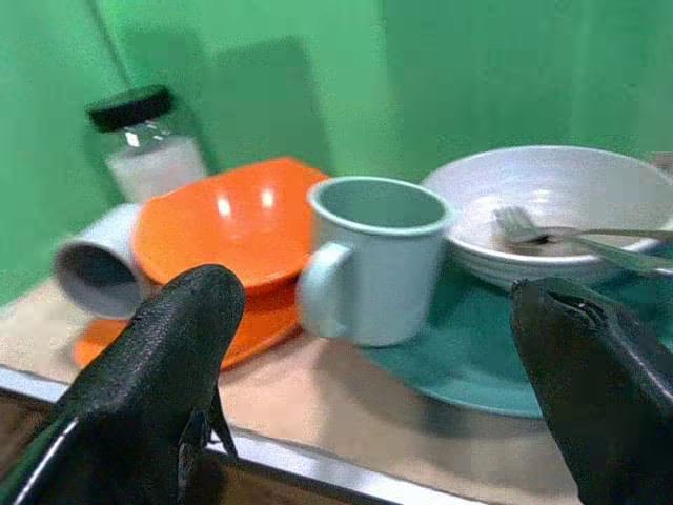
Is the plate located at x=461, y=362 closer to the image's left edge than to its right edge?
no
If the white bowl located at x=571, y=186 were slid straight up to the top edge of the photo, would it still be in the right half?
yes
